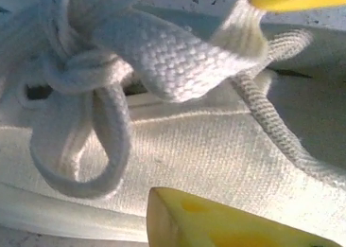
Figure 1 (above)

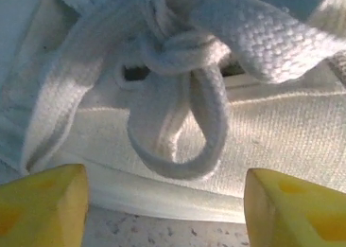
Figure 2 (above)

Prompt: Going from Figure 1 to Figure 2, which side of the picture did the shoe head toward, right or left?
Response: Right.

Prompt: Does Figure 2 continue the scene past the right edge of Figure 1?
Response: No.

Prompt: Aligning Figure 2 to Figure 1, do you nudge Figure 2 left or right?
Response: Left.

